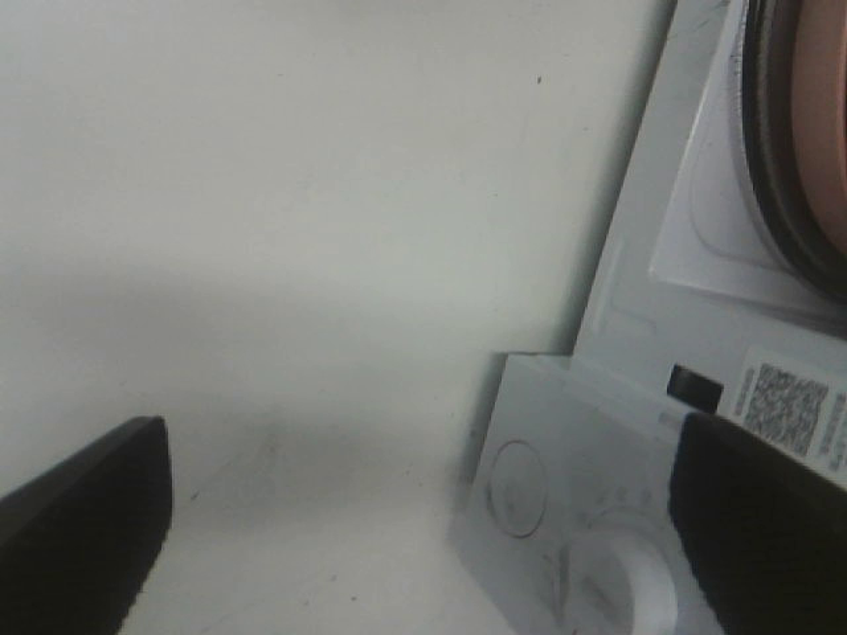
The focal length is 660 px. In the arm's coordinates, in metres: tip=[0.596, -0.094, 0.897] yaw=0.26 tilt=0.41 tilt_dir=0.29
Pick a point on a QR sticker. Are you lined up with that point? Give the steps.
QR sticker: at (788, 404)
Going straight down, the gripper lands at: (257, 252)
Offset right in the image ≈ 0.114 m
Offset up in the image ≈ -0.018 m
Image right, in the arm's axes = (cos(yaw), sin(yaw)) = (cos(0.26), sin(0.26)) = (0.966, 0.257)
Image up, in the arm's axes = (-sin(yaw), cos(yaw)) = (-0.257, 0.966)
Move = offset right × image right + offset up × image up = 0.114 × (0.966, 0.257) + (-0.018) × (-0.257, 0.966) = (0.115, 0.012) m
Target = tip + move = (0.596, -0.094) + (0.115, 0.012) = (0.711, -0.082) m
Distance to move = √(0.115² + 0.012²) = 0.116 m
Lined up (within 0.02 m)? 0.116 ≥ 0.02, so no
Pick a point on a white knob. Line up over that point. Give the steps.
White knob: at (622, 582)
Going straight down, the gripper lands at: (257, 252)
Offset right in the image ≈ 0.077 m
Offset up in the image ≈ -0.076 m
Image right, in the arm's axes = (cos(yaw), sin(yaw)) = (cos(0.26), sin(0.26)) = (0.966, 0.257)
Image up, in the arm's axes = (-sin(yaw), cos(yaw)) = (-0.257, 0.966)
Move = offset right × image right + offset up × image up = 0.077 × (0.966, 0.257) + (-0.076) × (-0.257, 0.966) = (0.094, -0.054) m
Target = tip + move = (0.596, -0.094) + (0.094, -0.054) = (0.690, -0.148) m
Distance to move = √(0.094² + (-0.054)²) = 0.108 m
Lined up already (within 0.02 m)? 0.108 ≥ 0.02, so no
